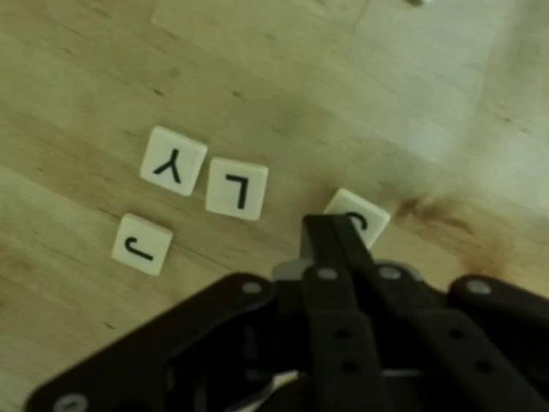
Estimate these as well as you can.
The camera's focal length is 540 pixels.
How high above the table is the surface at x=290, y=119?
Its height is 0 millimetres.
